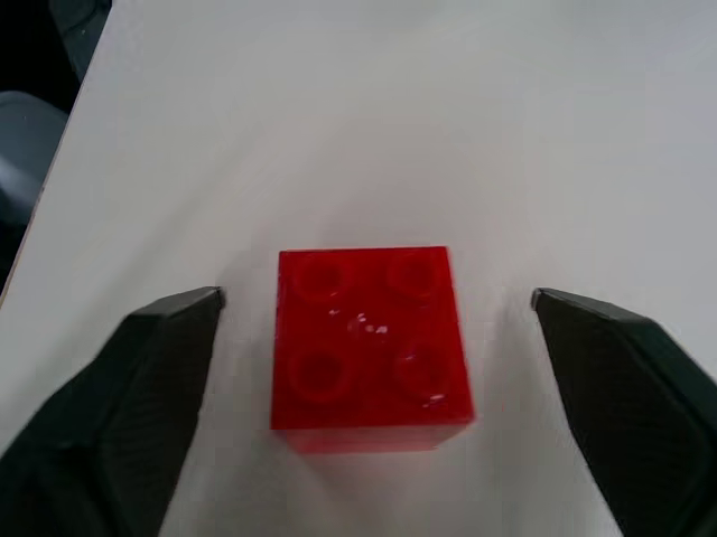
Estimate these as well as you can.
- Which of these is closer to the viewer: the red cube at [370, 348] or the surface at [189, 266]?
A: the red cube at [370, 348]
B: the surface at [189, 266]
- A
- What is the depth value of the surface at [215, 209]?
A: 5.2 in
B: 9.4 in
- A
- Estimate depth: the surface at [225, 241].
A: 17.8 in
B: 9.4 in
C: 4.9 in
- C
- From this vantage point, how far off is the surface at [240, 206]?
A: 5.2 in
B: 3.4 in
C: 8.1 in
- A
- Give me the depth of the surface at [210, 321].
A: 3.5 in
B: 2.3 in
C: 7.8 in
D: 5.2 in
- A
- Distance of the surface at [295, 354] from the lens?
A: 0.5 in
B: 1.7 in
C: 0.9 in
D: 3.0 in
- D
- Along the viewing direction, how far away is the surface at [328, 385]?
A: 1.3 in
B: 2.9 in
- B
